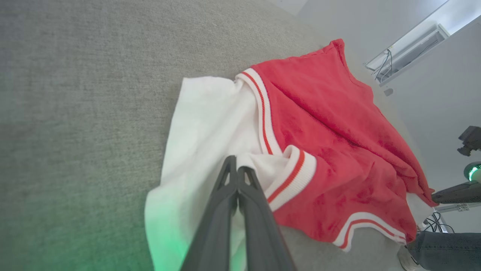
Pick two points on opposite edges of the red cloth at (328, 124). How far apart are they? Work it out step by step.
Physical size ≈ 18.9 cm
Opposite edges: (307, 54), (359, 224)
Size in the image = √((359 - 307)² + (224 - 54)²) = 178 px
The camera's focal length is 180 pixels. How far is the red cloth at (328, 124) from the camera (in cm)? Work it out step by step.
Depth = focal length · physical size / size in the image = 180 · 18.9 / 178 = 19.1 cm
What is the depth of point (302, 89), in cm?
17.8
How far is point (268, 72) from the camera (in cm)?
16.4
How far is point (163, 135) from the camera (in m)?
0.100
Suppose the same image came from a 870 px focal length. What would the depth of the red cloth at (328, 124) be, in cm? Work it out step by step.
Depth = focal length · physical size / size in the image = 870 · 18.9 / 178 = 92.4 cm
